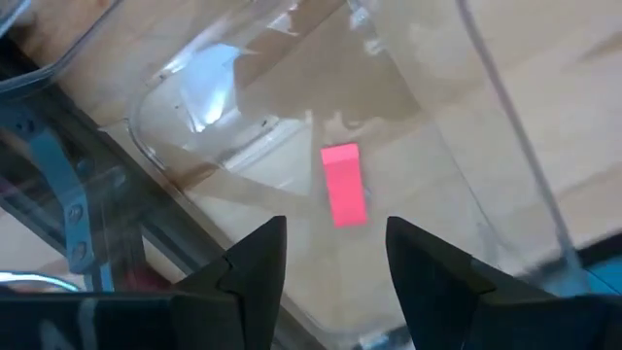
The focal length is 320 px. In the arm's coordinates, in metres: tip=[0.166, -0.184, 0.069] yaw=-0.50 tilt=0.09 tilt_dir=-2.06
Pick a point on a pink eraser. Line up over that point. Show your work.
Pink eraser: pixel (340, 156)
Where the gripper would land: (330, 147)
Error right in the image ≈ 0.006 m
Error up in the image ≈ -0.006 m
Image right, in the arm's axes = (cos(yaw), sin(yaw)) = (cos(-0.50), sin(-0.50)) = (0.878, -0.479)
Image up, in the arm's axes = (-sin(yaw), cos(yaw)) = (0.479, 0.878)
Move = error right · image right + error up · image up = 0.006 · (0.878, -0.479) + (-0.006) · (0.479, 0.878) = (0.002, -0.008) m
New position = tip + move = (0.166, -0.184) + (0.002, -0.008) = (0.168, -0.192) m
Distance to move = √(0.002² + (-0.008)²) = 0.008 m
Lined up before the move (within 0.02 m)? 0.008 < 0.02, so yes
